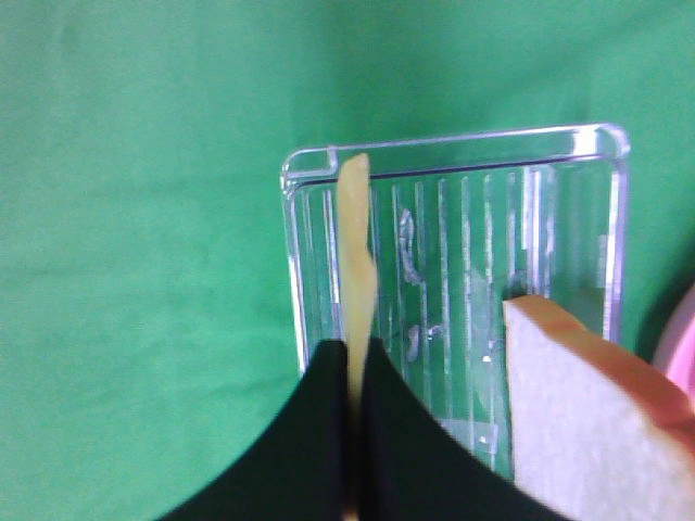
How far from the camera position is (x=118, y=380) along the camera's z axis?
27.1 centimetres

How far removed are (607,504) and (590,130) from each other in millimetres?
160

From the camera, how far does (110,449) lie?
0.280 meters

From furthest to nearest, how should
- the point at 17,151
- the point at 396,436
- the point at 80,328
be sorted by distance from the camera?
the point at 80,328, the point at 17,151, the point at 396,436

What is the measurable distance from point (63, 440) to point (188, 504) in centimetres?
26.0

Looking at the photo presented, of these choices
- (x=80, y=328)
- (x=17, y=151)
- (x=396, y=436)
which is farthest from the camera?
(x=80, y=328)

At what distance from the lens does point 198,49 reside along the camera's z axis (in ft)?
0.775

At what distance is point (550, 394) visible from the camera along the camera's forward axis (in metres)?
0.235

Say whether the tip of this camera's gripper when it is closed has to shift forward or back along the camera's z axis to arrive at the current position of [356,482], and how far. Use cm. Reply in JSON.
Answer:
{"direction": "back", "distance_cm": 1.7}

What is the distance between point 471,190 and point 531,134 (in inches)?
1.48

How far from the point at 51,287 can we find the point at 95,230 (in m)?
0.036

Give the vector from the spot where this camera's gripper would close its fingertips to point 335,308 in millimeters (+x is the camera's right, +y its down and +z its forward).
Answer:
(-5, 4, 147)

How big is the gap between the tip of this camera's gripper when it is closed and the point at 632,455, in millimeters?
124

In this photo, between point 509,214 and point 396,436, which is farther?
point 509,214

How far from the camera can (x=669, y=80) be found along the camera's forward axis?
0.823 ft

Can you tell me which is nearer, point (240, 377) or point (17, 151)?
point (17, 151)

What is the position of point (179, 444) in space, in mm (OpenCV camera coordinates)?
(-86, 108, 281)

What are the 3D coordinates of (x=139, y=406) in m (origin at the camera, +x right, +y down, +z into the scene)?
(-0.105, 0.087, 0.275)

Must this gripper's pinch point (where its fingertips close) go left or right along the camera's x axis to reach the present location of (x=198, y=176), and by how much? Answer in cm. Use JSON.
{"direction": "left", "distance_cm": 6.8}

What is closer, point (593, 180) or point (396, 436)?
point (396, 436)

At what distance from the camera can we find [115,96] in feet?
0.785

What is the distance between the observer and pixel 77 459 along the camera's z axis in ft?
0.918

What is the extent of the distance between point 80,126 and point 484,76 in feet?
0.602

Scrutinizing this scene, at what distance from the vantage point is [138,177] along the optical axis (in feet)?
0.816

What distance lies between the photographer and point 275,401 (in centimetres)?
27.8

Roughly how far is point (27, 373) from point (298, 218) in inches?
6.12

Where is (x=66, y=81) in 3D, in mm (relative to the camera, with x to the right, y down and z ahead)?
(-122, -68, 237)
